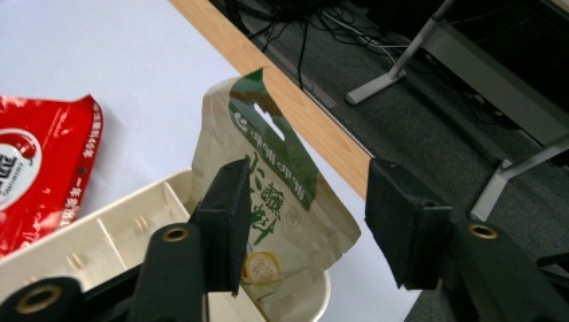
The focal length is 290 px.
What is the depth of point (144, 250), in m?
0.237
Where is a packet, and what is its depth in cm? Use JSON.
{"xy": [305, 230], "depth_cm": 16.8}
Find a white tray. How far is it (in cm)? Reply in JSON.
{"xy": [95, 248], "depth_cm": 22.1}
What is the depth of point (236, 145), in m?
0.180
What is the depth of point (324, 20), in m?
1.759
